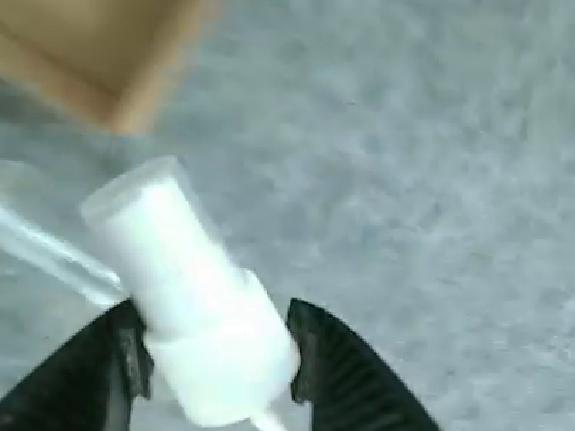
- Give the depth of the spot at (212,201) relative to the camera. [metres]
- 0.220 meters
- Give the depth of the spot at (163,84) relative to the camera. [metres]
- 0.169 meters
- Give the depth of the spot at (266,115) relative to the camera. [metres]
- 0.214 meters
